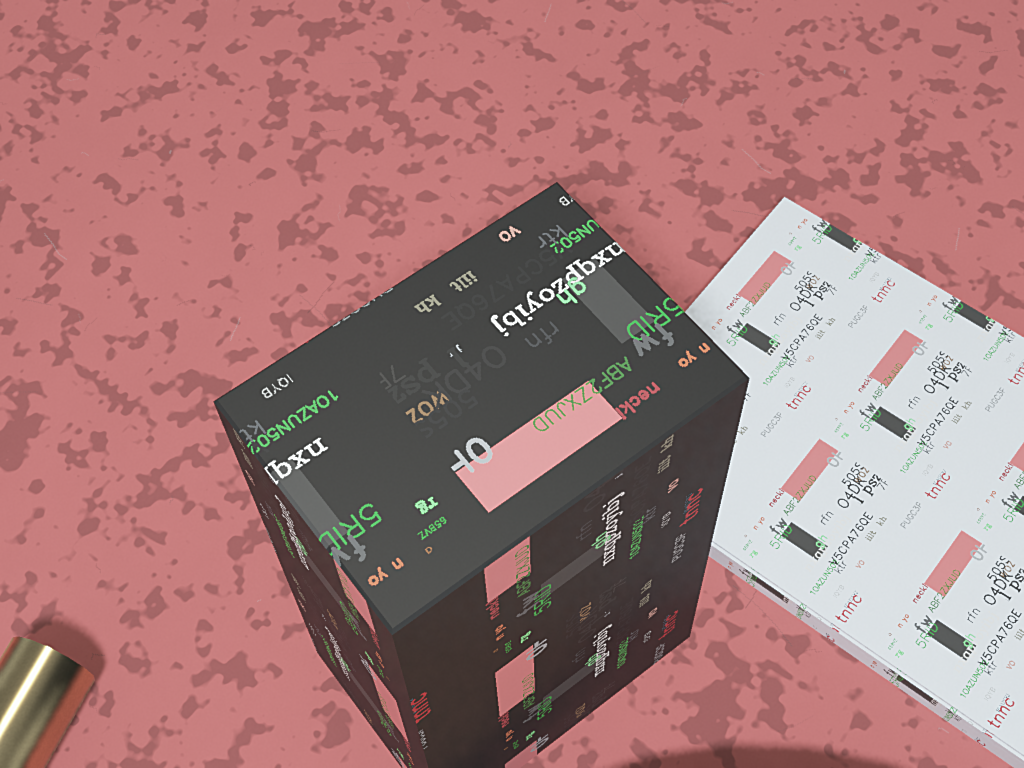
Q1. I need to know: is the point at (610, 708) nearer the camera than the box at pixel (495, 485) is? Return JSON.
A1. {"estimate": false}

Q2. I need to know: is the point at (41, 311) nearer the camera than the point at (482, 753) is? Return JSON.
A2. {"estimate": false}

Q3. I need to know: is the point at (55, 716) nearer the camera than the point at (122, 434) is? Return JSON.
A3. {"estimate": true}

